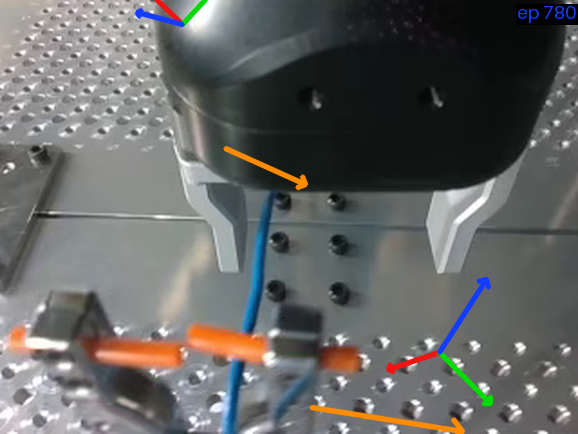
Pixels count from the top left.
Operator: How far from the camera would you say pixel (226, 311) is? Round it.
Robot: 26 centimetres
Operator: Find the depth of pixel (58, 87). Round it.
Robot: 37 centimetres
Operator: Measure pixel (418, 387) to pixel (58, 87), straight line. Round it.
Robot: 30 centimetres
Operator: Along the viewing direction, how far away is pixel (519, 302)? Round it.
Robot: 26 centimetres
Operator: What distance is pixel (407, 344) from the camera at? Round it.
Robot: 24 centimetres
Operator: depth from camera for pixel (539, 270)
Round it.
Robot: 27 centimetres
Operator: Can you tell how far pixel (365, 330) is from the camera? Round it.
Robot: 25 centimetres
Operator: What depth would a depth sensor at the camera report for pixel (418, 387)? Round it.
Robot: 23 centimetres
